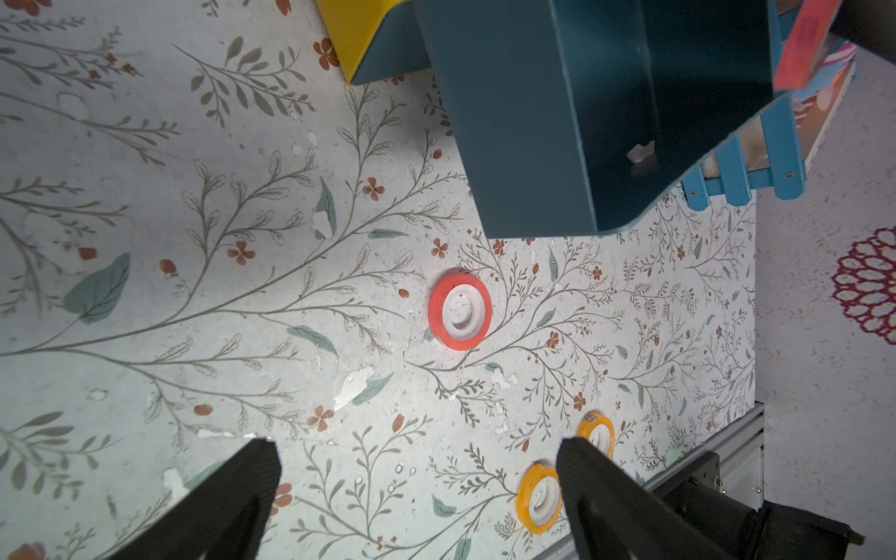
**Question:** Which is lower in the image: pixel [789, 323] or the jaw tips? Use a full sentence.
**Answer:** In the image, the jaw tips appear lower than pixel [789, 323].

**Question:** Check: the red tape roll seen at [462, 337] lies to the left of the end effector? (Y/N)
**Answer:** N.

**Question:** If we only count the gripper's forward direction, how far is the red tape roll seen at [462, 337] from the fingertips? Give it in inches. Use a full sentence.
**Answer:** Along the gripper's pointing direction, the red tape roll seen at [462, 337] lies ahead of the fingertips by 5.3 in.

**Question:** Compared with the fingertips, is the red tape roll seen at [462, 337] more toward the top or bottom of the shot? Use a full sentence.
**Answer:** The red tape roll seen at [462, 337] is closer to the top edge than the fingertips.

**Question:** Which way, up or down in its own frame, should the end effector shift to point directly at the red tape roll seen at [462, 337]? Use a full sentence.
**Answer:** For pointing at the red tape roll seen at [462, 337], the required vertical shift in the gripper's own frame is down.

